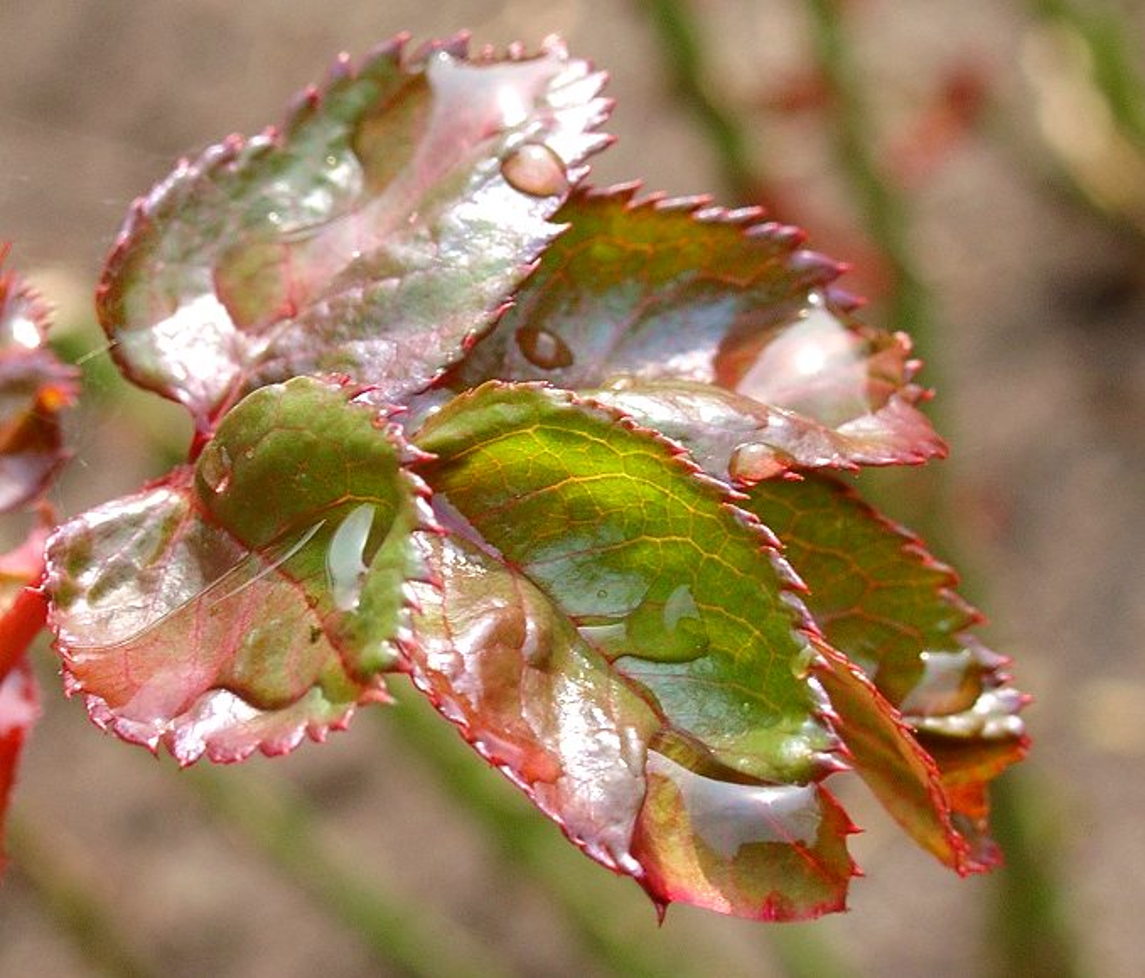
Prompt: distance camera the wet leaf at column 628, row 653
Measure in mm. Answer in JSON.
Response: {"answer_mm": 124}

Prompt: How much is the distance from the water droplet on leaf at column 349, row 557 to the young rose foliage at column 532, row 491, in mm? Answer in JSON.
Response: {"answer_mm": 10}

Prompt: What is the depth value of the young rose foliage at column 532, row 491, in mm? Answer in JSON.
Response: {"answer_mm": 125}

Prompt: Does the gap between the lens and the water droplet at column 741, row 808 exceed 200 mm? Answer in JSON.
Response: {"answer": false}

